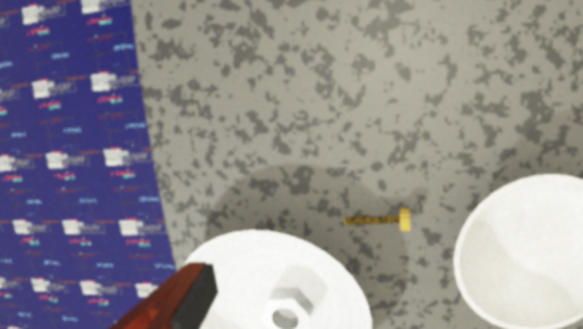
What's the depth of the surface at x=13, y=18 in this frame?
roughly 139.3 cm
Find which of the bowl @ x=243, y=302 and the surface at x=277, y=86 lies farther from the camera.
the bowl @ x=243, y=302
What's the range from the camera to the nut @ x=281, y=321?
roughly 40.3 cm
